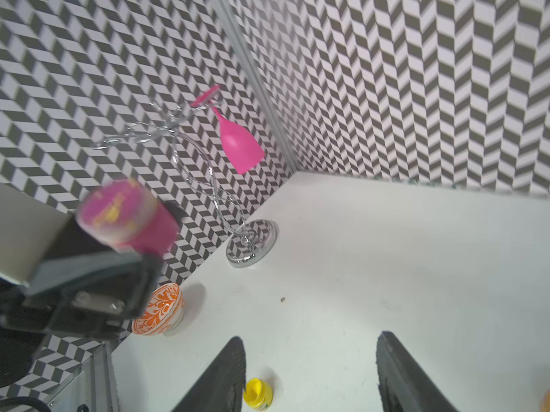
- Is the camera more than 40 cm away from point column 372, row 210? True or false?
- True
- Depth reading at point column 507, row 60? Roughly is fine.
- 30 cm
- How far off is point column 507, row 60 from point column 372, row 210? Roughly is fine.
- 31 cm
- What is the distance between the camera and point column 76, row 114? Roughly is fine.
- 53 cm
